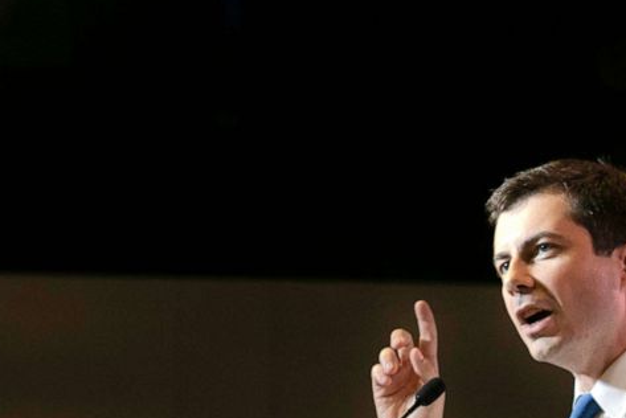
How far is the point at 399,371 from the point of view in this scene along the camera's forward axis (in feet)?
12.0

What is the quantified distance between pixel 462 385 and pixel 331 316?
342mm

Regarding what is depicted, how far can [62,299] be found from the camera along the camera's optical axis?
22.6ft

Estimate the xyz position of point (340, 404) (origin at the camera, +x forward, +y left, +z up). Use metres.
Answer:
(6.85, -0.06, -0.44)

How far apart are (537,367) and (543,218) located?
3381 mm

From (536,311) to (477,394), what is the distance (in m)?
3.42

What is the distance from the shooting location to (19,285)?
6923 millimetres

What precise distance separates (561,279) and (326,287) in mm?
3563

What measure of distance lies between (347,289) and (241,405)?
36cm

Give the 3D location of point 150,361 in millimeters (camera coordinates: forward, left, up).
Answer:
(6868, 364, -342)

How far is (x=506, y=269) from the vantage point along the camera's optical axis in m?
3.44

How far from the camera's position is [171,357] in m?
6.88

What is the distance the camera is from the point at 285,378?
6.84 meters

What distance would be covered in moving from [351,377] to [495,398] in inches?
12.9

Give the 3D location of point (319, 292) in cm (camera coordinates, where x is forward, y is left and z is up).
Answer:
(691, -1, -19)

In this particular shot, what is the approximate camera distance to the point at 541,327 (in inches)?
133

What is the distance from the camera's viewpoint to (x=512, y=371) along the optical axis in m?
6.82

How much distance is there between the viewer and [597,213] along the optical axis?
3429 millimetres
